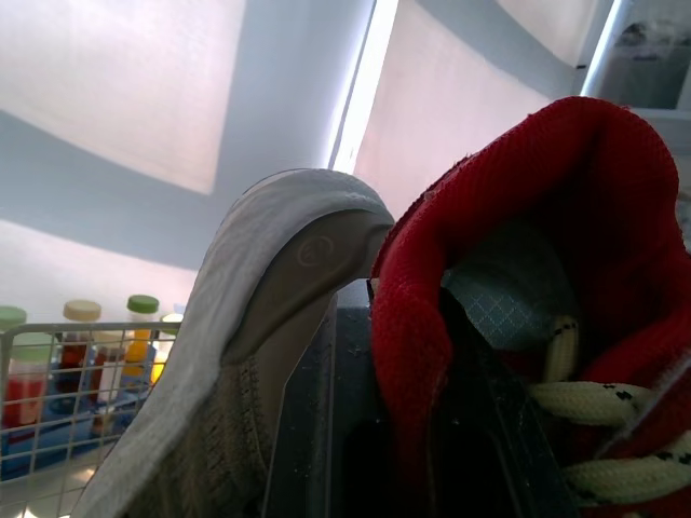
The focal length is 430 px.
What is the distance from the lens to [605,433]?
64 mm

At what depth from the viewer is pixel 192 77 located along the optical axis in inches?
29.38

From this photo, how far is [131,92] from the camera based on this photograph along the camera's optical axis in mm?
690

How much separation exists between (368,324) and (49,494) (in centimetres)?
44.0

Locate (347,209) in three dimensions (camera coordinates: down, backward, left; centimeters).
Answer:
(-1.9, -17.0, 0.0)

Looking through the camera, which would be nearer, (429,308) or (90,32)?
(429,308)

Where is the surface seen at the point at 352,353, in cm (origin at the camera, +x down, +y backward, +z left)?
(1.4, -6.4, -0.1)

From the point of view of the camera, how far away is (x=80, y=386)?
408 millimetres

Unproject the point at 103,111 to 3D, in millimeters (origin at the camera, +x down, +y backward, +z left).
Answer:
(-232, -672, 390)

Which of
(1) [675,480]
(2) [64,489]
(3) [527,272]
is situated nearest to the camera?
(1) [675,480]

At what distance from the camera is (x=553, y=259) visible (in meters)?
0.090

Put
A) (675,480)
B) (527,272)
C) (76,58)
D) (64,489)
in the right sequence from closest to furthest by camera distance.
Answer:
(675,480) < (527,272) < (64,489) < (76,58)

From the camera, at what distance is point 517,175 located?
0.065m

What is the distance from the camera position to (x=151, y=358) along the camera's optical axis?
46.2 centimetres

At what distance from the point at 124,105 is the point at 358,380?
2.541 ft

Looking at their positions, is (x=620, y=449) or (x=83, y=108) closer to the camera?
(x=620, y=449)

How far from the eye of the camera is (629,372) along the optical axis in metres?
0.065

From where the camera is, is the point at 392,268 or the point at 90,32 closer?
the point at 392,268

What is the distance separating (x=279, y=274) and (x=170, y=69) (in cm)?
70.8

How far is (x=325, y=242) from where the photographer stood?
153 mm

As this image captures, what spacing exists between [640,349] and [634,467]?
0.68 inches

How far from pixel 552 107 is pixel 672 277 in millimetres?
36

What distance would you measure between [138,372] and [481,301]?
46.6 centimetres
